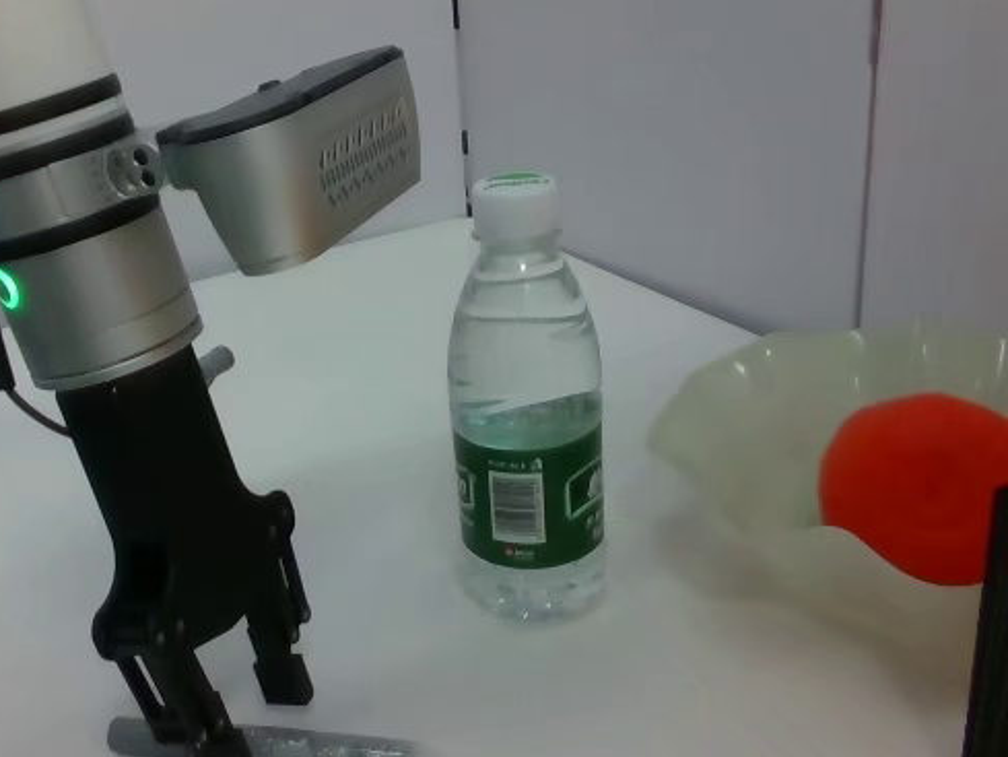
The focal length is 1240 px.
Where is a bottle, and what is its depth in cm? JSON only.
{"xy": [524, 440], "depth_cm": 47.3}
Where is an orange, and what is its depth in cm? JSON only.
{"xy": [926, 483], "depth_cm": 48.3}
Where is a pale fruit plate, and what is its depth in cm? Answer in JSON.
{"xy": [741, 440], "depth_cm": 57.2}
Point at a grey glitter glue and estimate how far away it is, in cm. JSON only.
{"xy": [343, 753], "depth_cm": 43.7}
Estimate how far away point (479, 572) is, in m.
0.512
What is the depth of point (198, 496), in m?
0.390
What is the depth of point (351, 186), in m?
0.374
